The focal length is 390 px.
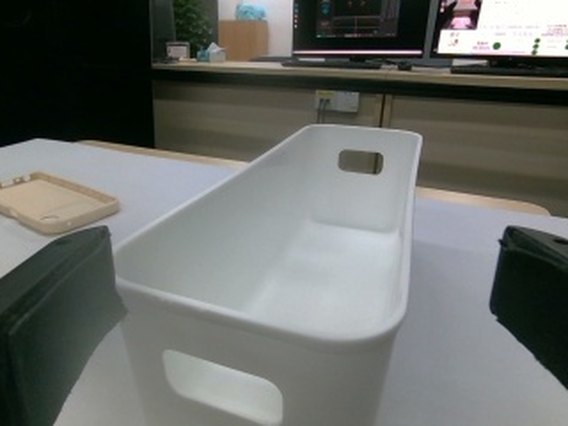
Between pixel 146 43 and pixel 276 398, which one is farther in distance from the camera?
pixel 146 43

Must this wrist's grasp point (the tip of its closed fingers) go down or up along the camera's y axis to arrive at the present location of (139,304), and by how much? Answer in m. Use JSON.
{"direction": "down", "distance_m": 0.021}

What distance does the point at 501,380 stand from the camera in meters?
0.214

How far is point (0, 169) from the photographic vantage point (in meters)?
0.515

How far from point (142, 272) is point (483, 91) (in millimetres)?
1125

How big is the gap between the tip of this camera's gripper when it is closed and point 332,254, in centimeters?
21.6

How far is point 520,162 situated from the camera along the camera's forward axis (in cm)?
141.1

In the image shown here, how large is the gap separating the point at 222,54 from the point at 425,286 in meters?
2.021

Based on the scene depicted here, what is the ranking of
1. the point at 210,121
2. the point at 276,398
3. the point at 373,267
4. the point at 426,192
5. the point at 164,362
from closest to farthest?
the point at 164,362 < the point at 276,398 < the point at 373,267 < the point at 426,192 < the point at 210,121

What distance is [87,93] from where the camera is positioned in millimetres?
1484

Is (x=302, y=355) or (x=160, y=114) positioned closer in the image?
(x=302, y=355)

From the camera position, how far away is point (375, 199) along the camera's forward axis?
0.357 metres

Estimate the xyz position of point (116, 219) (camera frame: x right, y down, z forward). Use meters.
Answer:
(-0.169, 0.006, 0.380)

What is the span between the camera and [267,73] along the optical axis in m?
1.237

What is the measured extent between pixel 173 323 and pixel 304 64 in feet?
5.723

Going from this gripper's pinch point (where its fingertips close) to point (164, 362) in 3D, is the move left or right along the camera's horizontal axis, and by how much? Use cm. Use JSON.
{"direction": "left", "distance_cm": 4.3}

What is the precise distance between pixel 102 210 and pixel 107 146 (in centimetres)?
39.0

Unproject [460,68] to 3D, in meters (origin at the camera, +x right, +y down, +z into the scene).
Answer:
(0.701, -0.576, 1.554)

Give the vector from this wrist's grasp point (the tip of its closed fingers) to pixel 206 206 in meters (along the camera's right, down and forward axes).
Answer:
(-0.042, -0.009, 0.074)

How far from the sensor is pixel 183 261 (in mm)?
175

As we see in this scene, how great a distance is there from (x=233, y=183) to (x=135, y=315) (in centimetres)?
10.5

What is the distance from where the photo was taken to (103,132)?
153.0 centimetres

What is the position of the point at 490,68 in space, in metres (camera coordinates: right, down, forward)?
(0.804, -0.564, 1.526)

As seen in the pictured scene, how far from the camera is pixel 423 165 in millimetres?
1527

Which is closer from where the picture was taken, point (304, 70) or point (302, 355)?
point (302, 355)

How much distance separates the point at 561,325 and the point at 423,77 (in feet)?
3.810

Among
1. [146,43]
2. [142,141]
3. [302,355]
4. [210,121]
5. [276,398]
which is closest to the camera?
[302,355]
